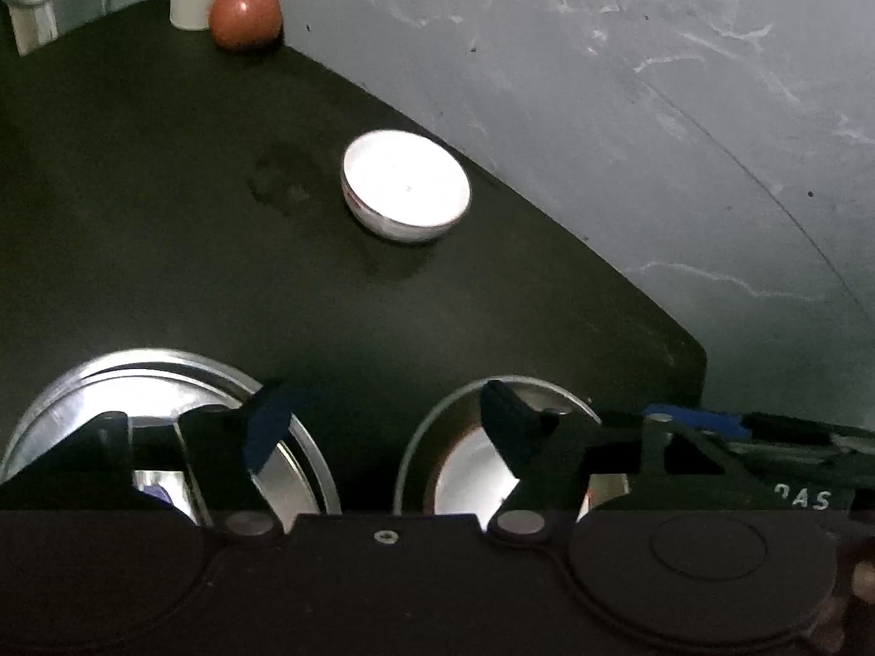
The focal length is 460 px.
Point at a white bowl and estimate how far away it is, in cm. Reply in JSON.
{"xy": [406, 190], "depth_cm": 31.9}
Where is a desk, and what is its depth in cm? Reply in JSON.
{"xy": [104, 224], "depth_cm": 25.6}
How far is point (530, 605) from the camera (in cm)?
4.1
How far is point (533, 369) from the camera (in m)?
0.282
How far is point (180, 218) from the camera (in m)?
0.274
